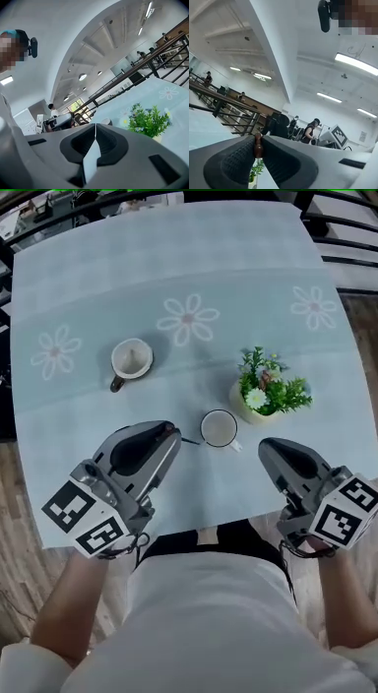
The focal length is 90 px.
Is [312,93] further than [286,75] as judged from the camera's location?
Yes

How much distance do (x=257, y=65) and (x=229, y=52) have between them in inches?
82.56

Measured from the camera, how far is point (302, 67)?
4.023m

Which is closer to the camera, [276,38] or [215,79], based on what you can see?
[276,38]

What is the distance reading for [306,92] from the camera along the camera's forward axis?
5.842 metres

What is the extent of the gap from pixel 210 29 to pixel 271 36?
15.871ft

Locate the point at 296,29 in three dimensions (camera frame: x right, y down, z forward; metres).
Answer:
(0.533, -2.063, 2.513)

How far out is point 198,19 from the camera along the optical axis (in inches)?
91.00

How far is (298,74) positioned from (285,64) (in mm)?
2129

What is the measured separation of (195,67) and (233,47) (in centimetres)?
355.8

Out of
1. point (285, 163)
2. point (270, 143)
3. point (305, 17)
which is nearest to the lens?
point (285, 163)

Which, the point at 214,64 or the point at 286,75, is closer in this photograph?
the point at 286,75

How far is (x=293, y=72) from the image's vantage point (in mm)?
3773

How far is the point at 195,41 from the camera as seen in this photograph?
10.597ft

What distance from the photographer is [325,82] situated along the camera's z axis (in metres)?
4.417

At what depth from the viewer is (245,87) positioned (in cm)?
599.4

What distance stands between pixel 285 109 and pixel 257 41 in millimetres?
4191

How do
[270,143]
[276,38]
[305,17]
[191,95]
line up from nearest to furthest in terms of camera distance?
1. [270,143]
2. [276,38]
3. [305,17]
4. [191,95]

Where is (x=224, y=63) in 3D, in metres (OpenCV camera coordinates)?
(-4.476, -2.481, 5.607)

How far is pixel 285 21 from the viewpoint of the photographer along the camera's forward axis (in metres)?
1.781

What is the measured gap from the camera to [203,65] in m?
4.602

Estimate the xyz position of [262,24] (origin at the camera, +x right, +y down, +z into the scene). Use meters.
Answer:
(-0.267, -1.106, 1.141)

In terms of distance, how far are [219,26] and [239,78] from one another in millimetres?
3875
